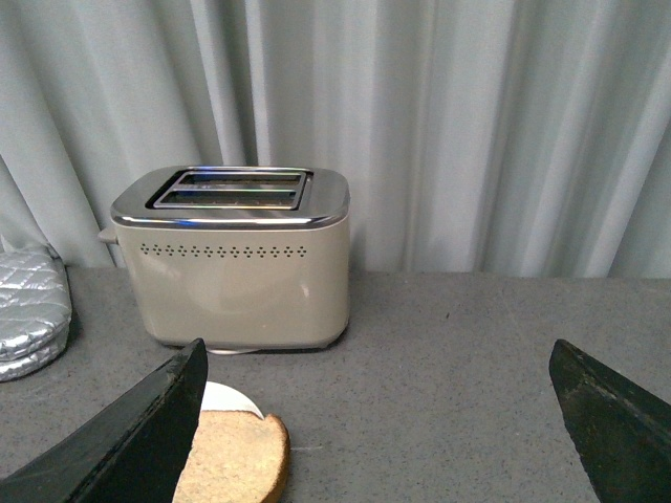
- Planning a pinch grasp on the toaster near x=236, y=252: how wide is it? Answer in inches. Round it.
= 9
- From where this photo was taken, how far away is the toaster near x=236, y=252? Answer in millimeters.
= 414
